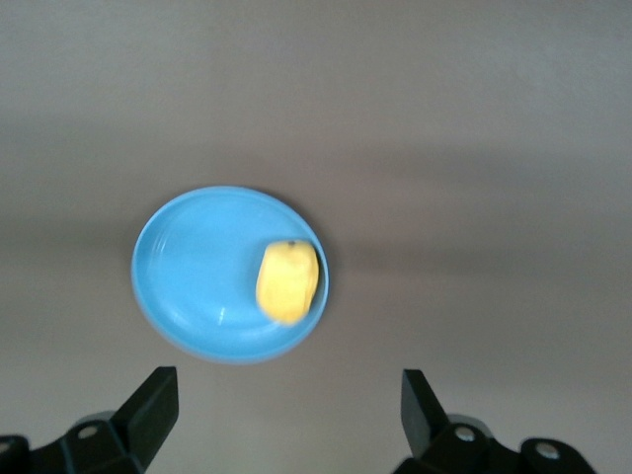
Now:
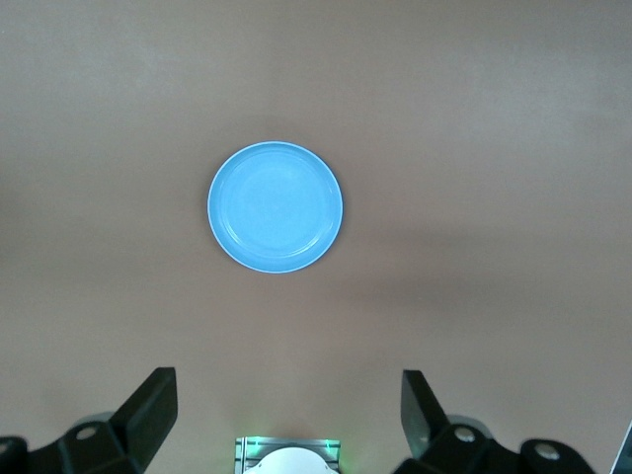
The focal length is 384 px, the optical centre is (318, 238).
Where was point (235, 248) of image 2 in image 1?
[181, 330]
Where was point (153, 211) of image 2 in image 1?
[66, 283]
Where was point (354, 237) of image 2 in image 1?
[346, 313]
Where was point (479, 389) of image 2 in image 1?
out of view
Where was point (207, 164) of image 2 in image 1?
[131, 221]
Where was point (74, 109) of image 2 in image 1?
out of view
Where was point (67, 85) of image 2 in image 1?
out of view
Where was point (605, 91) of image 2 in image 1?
out of view
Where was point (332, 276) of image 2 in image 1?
[317, 361]
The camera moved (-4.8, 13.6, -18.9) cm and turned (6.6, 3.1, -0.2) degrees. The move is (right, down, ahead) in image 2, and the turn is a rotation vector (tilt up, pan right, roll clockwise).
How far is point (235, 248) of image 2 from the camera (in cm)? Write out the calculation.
Match in image 1: (181, 330)
Lens distortion: small
Without the rotation = (181, 330) rotated by (-6.6, -3.1, 0.2) degrees = (151, 380)
Shift in y = 380 - 248 = 132 px
Pixels from centre = 380 - 238 = 142 px
Depth = (focal length * move down - pixels from centre * move ahead) / shift = (384 * 13.6 - 142 * (-18.9)) / 132 = (5222.4 - (-2683.8)) / 132 = 7906.2 / 132 = 59.9 cm
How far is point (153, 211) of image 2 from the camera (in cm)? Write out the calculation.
Match in image 1: (66, 283)
Lens distortion: small
Without the rotation = (66, 283) rotated by (-6.6, -3.1, 0.2) degrees = (29, 330)
Shift in x = 29 - 153 = -124 px
Pixels from centre = 29 - 318 = -289 px
Depth = (focal length * move right - pixels from centre * move ahead) / shift = (384 * (-4.8) - (-289) * (-18.9)) / (-124) = (-1843.2 - 5462.1) / (-124) = -7305.3 / (-124) = 58.9 cm
